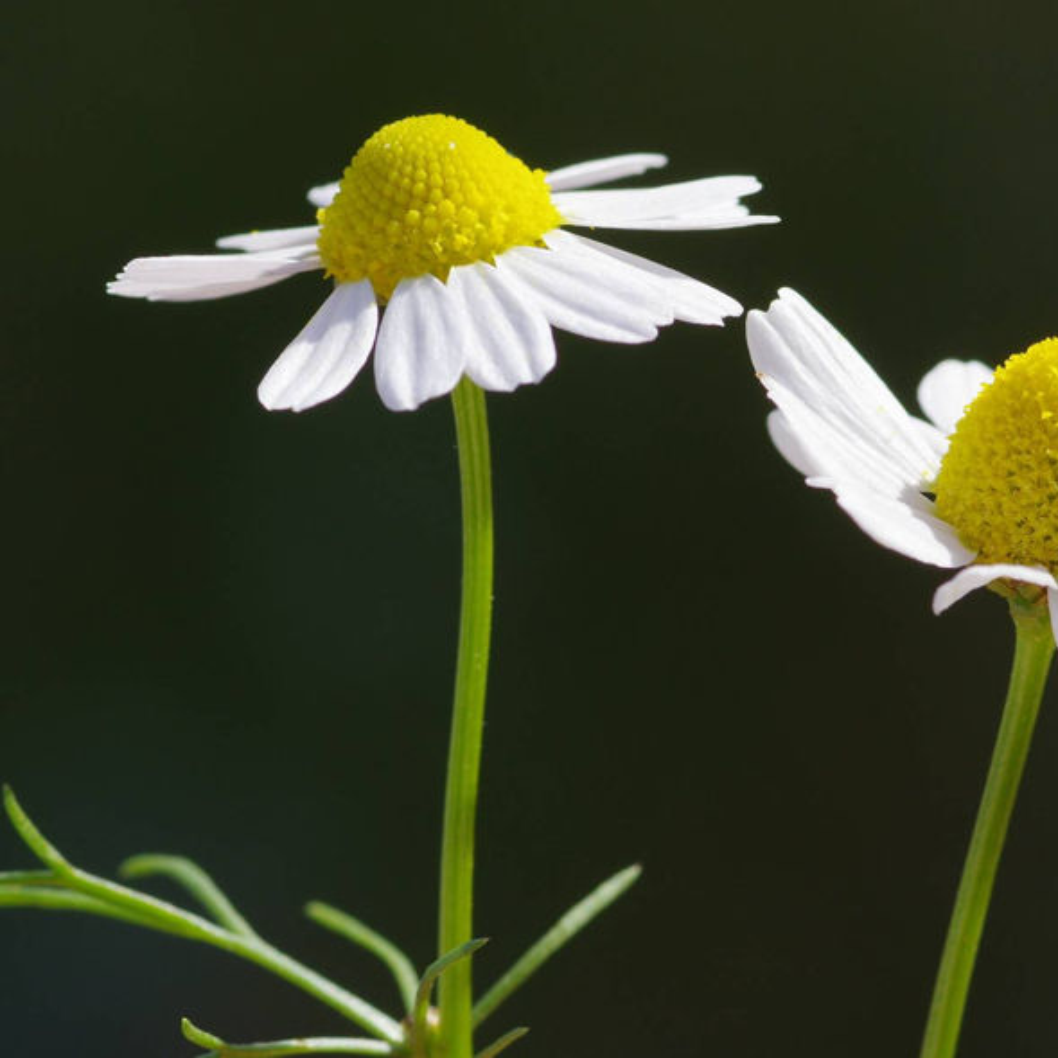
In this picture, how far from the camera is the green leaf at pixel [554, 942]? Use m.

0.085

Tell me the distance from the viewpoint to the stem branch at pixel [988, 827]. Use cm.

7.9

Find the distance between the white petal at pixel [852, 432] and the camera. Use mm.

86

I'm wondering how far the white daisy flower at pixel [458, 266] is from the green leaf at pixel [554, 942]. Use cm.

2.2

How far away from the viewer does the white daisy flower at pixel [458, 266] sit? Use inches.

3.4

